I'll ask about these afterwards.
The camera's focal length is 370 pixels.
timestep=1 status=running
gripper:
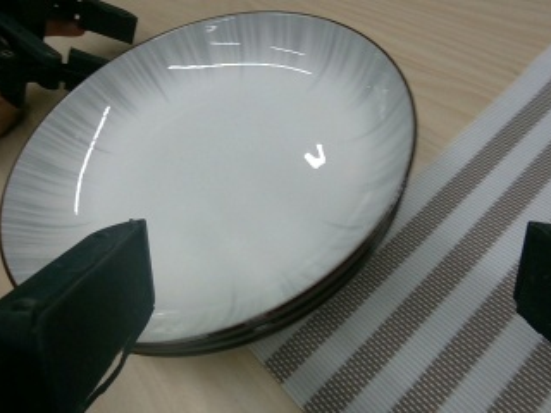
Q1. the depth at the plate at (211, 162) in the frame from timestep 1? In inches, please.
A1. Roughly 8.4 inches.

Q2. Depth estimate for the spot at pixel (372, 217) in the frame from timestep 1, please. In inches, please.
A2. Depth: 6.5 inches.

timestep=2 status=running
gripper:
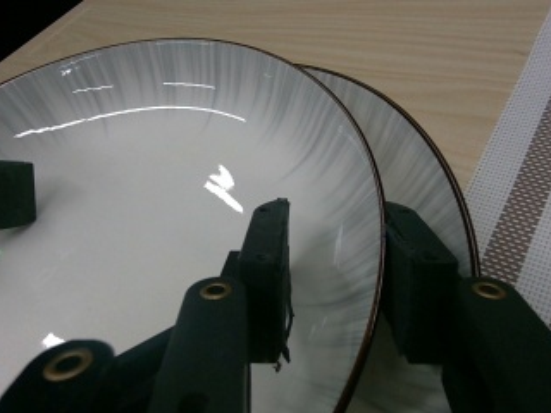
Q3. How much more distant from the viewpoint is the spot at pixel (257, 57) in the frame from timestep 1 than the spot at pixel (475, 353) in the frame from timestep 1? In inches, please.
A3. Estimated 3.6 inches.

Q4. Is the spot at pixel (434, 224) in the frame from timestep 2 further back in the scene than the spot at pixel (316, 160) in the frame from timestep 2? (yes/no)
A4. No

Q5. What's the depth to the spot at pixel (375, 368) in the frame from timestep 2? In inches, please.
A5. It's roughly 3.8 inches from the lens.

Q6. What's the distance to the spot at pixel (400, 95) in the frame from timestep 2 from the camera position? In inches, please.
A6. It's 6.9 inches away.

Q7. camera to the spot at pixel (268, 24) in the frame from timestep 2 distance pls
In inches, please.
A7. It's 10.2 inches away.

